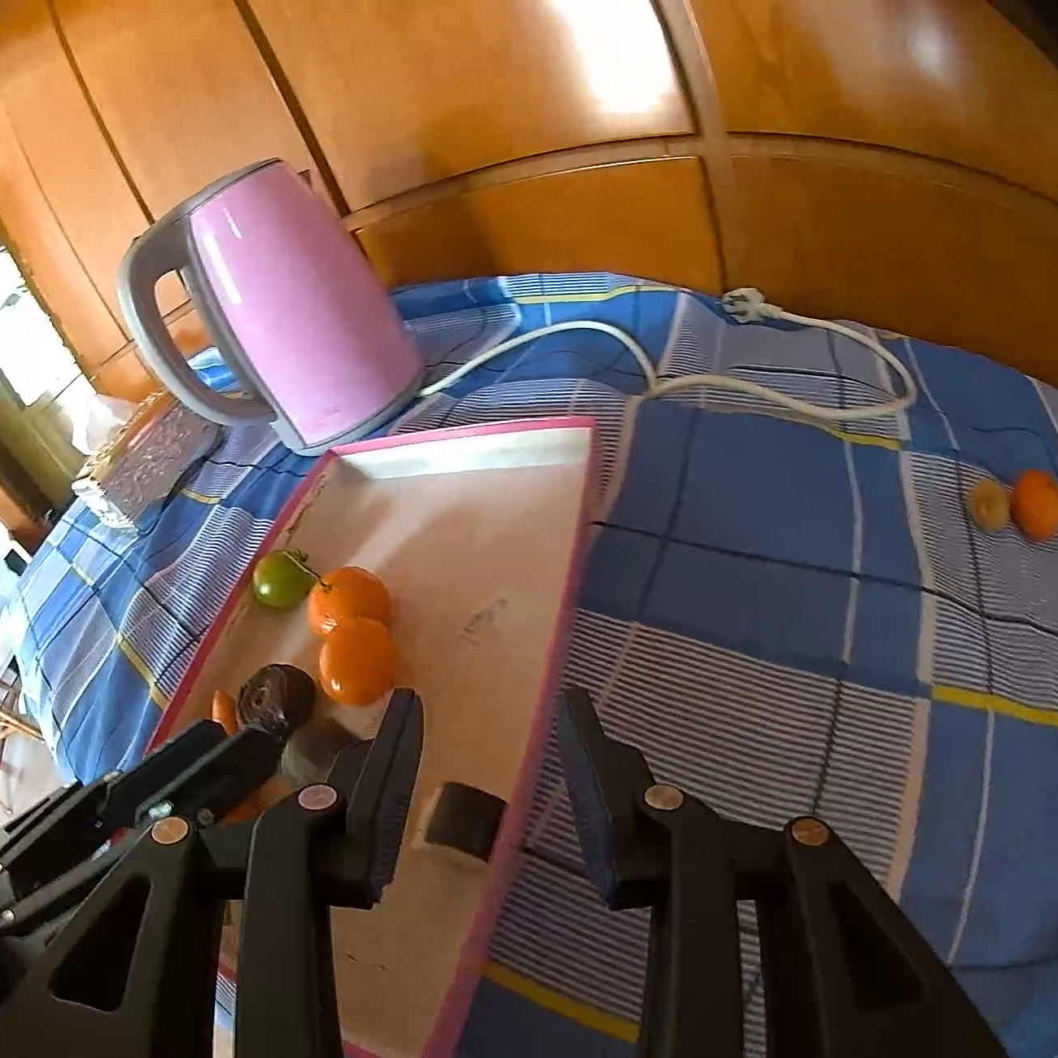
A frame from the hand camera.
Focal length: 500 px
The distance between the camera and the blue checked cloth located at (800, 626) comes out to 7.1 inches.
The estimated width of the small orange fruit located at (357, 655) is 1.3 inches.
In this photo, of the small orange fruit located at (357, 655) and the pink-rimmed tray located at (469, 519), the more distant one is the pink-rimmed tray.
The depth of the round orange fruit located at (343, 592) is 8.7 inches.
